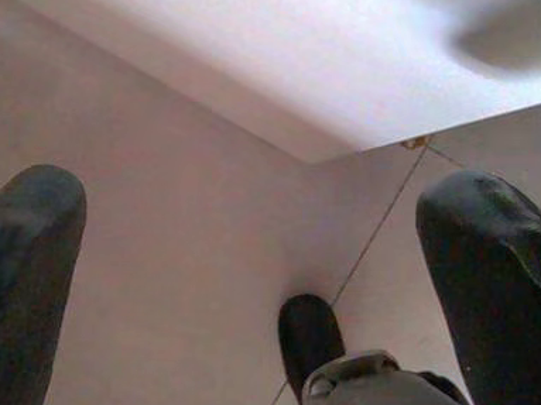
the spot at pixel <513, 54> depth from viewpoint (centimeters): 13.2
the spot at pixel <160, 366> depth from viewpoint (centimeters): 62.6
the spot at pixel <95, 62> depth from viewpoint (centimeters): 62.2
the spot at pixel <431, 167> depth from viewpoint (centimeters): 63.3
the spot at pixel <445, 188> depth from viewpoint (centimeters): 10.3
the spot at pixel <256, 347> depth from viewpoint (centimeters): 63.2
